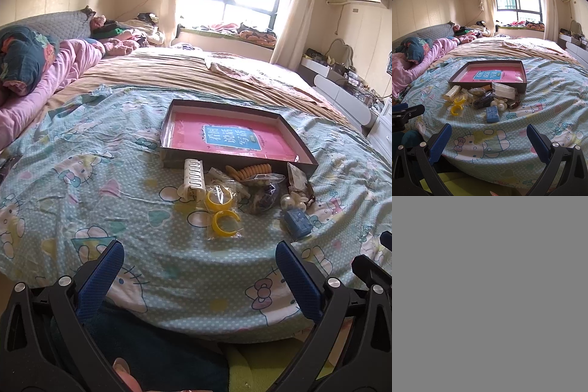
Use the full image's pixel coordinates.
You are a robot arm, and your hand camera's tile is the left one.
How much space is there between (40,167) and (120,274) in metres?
0.264

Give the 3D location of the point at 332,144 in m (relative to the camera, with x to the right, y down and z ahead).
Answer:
(0.420, -0.157, 0.446)

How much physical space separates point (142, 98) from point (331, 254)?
605mm

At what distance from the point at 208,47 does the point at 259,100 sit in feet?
7.827

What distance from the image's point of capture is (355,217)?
0.277 metres

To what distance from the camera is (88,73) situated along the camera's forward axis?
71.4 centimetres

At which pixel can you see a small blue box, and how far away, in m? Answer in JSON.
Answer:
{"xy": [298, 222], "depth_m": 0.232}

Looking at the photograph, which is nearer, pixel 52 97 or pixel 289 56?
pixel 52 97

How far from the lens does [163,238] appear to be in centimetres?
22.2

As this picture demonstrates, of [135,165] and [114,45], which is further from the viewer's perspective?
[114,45]

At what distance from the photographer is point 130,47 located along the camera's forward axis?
1.170 m

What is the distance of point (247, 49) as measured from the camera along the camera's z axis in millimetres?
2061

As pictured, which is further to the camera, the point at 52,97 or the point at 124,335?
the point at 52,97

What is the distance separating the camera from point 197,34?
1973mm

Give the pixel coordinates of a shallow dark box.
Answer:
(165, 142)

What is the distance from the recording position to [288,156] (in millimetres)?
371

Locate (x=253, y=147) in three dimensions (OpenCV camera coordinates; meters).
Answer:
(0.122, -0.104, 0.374)

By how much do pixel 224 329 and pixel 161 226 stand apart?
14.9 centimetres

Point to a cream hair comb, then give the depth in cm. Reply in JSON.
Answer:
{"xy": [194, 178], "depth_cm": 24.3}

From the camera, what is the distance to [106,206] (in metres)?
0.237
